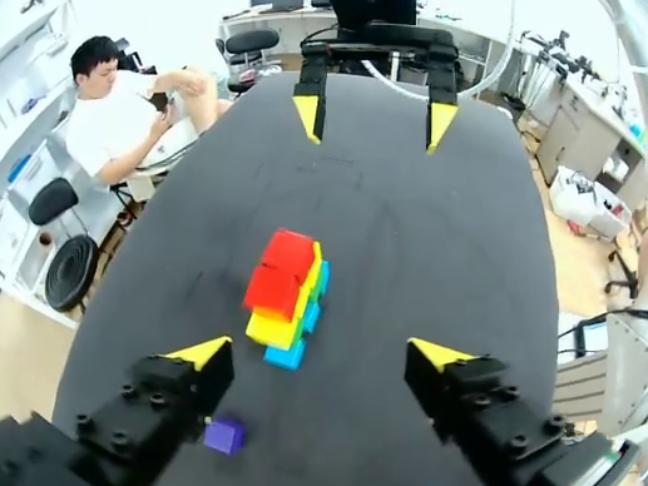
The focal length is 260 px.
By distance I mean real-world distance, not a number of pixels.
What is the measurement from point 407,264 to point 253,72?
141.0 centimetres

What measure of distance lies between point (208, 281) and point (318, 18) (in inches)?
115.28

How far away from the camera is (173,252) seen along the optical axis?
33.6cm

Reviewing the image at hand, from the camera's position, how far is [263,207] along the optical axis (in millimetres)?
371

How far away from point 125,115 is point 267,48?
0.892 m

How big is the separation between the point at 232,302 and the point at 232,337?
4.3 cm

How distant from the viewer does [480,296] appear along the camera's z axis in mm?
285

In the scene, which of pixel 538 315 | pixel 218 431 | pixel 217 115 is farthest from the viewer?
pixel 217 115

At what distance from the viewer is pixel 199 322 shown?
28.2 centimetres

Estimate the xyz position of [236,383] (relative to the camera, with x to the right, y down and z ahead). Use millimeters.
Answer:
(-94, 152, 245)

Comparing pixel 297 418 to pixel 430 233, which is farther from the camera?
pixel 430 233

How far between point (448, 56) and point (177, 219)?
0.407m

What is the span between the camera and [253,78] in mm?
1173

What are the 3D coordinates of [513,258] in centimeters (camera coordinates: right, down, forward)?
(27.1, 2.2, 30.8)

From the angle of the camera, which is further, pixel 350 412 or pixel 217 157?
pixel 217 157

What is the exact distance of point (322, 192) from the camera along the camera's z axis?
380 millimetres

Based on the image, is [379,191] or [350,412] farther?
[379,191]

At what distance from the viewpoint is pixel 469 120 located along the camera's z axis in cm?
48.3

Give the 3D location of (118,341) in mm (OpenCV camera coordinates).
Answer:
(-282, 135, 263)

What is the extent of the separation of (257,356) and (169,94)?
1.255m

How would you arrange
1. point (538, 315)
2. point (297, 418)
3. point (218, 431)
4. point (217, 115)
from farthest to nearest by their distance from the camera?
point (217, 115) > point (538, 315) > point (297, 418) > point (218, 431)

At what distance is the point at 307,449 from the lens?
0.677ft

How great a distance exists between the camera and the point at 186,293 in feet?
0.991
